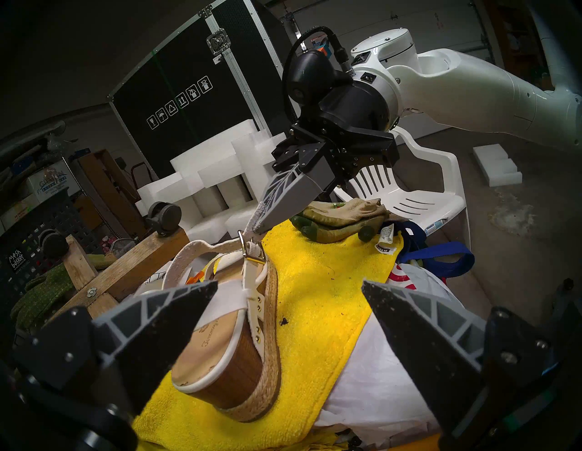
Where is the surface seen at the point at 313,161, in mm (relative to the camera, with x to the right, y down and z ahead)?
(20, -51, 179)

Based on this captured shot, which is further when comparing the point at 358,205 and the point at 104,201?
the point at 104,201

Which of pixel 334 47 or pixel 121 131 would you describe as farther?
pixel 121 131

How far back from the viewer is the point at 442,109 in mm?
225

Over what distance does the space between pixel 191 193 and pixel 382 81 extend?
39.44 inches

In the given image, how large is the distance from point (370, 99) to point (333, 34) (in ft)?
0.233

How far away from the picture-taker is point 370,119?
0.197 metres

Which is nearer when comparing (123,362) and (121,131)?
(123,362)

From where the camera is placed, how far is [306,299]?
0.735 feet

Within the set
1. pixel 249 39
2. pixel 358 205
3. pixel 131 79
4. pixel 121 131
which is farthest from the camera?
pixel 121 131

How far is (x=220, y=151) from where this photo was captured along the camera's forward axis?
108.8 cm

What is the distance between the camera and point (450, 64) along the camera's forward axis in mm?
199

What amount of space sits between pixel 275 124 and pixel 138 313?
1.174 meters

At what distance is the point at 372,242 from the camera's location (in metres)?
0.297

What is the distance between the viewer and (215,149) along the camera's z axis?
1100mm

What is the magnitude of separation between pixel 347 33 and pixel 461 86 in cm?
306.4

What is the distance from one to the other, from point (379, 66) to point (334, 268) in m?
0.227

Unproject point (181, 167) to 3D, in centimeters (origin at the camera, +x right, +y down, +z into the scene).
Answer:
(-60.5, -31.7, 119.7)

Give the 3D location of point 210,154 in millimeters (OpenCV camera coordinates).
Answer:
(-406, -356, 1112)

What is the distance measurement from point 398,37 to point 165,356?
326 mm

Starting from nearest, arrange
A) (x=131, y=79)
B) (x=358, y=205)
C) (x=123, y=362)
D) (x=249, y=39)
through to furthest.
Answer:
(x=123, y=362) → (x=358, y=205) → (x=249, y=39) → (x=131, y=79)

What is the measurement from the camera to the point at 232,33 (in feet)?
2.978

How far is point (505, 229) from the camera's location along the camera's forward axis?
1.122m
